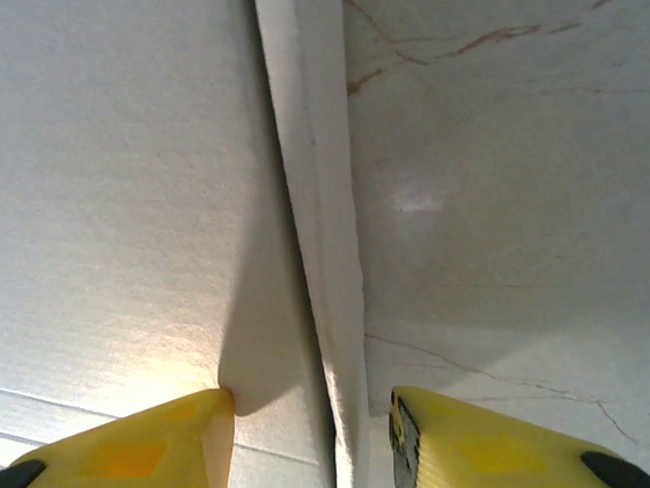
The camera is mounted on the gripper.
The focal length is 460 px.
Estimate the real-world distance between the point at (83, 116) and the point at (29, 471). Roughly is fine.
2 inches
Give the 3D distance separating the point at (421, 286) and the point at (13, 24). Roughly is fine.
4 inches
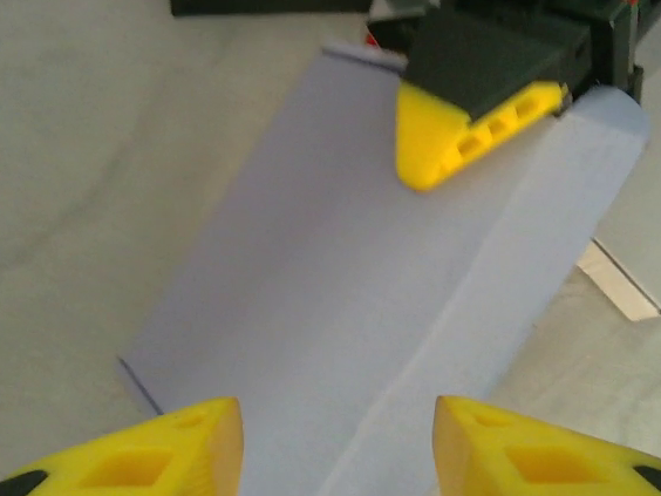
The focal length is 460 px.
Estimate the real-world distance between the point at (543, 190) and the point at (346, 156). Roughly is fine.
3 inches
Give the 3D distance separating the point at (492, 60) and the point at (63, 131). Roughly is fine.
11 inches
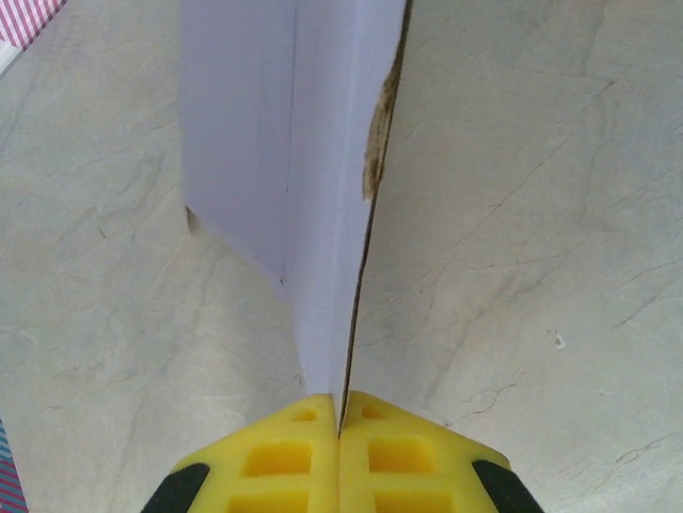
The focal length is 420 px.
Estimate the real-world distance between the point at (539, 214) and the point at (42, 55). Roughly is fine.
21 inches
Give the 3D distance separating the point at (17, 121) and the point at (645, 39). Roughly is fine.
23 inches
